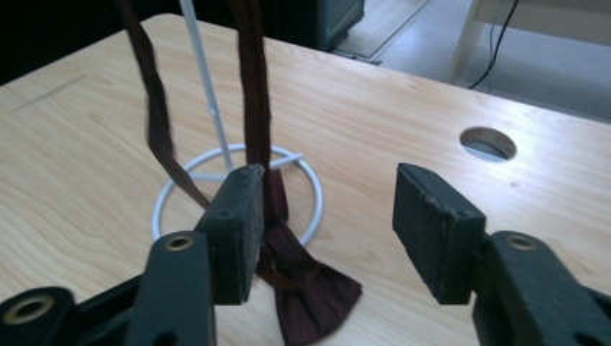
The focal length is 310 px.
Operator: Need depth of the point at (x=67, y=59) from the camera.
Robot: 44.2 cm.
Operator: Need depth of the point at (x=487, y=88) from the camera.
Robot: 152.4 cm.
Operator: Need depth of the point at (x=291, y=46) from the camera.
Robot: 44.5 cm.
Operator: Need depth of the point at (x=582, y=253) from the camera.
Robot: 22.0 cm.
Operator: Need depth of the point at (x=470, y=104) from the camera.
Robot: 34.0 cm.
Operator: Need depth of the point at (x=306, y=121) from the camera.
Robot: 33.1 cm.
